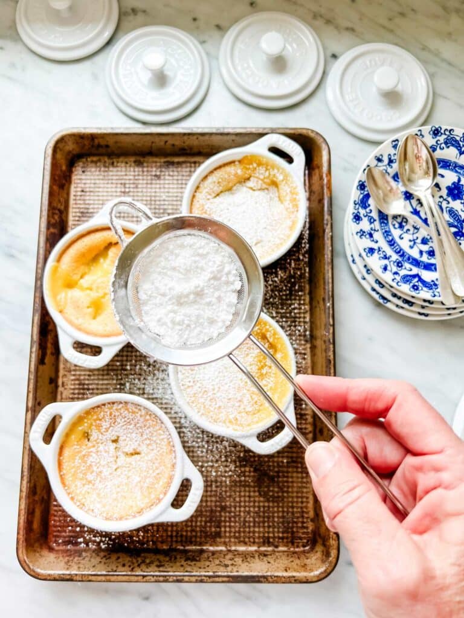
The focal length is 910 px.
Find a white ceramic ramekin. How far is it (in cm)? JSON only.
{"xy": [97, 521], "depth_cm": 64.8}
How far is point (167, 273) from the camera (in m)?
0.62
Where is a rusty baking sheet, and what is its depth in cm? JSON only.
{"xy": [237, 478], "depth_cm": 67.7}
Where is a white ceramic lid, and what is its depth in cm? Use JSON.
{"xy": [378, 92], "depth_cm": 73.8}
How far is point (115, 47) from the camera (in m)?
0.75
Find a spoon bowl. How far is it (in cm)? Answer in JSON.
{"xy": [416, 165], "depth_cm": 69.0}
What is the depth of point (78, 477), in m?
0.66
